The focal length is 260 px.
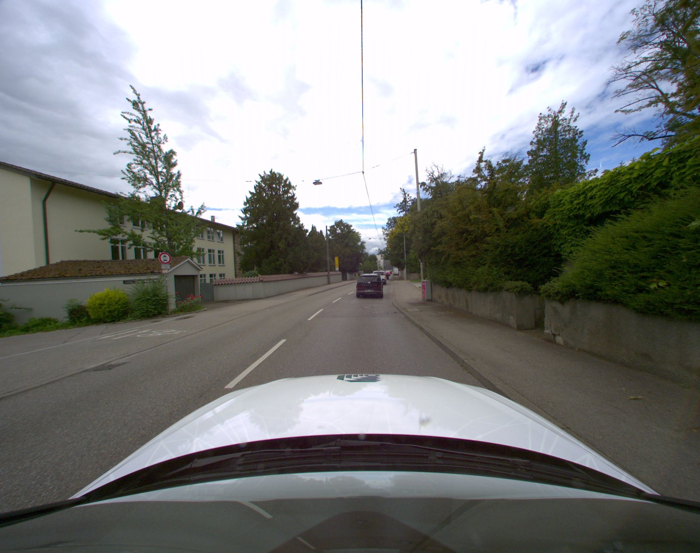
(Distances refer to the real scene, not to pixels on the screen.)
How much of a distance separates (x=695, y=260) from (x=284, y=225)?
1111 inches

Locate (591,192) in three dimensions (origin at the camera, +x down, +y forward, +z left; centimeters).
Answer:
(-167, 540, -487)

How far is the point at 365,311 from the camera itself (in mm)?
11719

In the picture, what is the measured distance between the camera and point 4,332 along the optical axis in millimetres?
11197

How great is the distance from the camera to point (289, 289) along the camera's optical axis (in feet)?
86.1

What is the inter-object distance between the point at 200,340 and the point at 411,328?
19.8 feet

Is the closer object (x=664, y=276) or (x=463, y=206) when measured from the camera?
(x=664, y=276)

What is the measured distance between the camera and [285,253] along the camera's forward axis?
28.8 meters

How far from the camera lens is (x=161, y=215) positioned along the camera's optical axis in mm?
20380

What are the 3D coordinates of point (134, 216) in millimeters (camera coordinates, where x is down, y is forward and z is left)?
(-4216, 19328, 16246)

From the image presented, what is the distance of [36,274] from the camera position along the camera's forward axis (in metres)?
13.1

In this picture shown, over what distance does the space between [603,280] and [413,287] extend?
76.7ft

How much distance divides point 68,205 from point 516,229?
26068 millimetres

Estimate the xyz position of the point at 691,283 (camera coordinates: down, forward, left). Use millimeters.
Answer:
(91, 2832, -3635)

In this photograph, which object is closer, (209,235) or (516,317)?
(516,317)

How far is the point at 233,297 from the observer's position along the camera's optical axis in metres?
20.2

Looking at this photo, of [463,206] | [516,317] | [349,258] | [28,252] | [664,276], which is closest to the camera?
[664,276]

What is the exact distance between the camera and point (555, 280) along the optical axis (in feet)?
15.9

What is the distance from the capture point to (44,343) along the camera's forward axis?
314 inches

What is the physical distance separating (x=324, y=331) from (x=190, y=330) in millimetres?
5196

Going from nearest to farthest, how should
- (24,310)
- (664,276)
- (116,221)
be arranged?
(664,276)
(24,310)
(116,221)

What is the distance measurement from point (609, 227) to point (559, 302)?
146cm

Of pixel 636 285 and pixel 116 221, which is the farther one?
pixel 116 221
